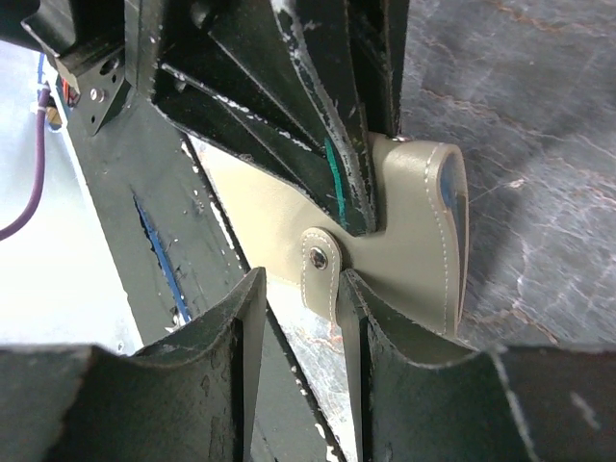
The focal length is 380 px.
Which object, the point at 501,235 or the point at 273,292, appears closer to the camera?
the point at 501,235

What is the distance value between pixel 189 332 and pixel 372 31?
0.082 metres

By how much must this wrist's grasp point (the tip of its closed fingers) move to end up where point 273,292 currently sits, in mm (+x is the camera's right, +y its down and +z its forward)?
(-15, 13, 45)

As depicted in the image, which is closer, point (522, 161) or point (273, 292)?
point (522, 161)

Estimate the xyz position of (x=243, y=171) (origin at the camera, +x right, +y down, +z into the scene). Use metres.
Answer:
(-0.025, -0.025, 0.154)

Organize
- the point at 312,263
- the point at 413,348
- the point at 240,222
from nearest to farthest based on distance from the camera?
the point at 413,348
the point at 312,263
the point at 240,222

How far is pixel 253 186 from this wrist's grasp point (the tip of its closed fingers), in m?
0.042

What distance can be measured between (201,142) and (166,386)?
0.200 meters

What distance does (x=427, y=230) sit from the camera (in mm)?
108

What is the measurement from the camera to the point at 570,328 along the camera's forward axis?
0.118 m

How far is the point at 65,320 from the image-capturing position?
1.115 feet

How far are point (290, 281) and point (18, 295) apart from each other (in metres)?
0.390

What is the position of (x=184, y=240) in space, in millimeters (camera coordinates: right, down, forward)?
(-76, 5, 236)

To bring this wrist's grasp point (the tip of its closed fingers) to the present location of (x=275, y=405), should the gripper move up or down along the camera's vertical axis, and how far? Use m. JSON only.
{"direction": "down", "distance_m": 0.072}

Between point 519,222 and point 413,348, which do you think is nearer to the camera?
point 413,348

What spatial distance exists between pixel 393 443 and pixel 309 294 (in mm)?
94

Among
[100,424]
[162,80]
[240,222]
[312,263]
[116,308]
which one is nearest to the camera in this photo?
[100,424]

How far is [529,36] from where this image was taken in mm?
123

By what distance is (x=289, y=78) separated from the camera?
0.090m

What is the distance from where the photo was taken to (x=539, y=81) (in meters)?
0.121

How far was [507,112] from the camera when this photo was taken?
127mm

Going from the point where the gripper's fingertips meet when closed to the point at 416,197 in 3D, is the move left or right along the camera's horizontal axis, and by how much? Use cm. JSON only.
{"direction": "right", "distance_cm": 3.2}

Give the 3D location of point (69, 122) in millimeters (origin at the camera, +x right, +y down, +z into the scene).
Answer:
(-207, -96, 326)

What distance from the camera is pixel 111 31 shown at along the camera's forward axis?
0.093 metres

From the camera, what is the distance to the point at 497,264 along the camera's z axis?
0.131 metres

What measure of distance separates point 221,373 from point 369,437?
0.121ft

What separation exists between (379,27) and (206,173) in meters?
0.157
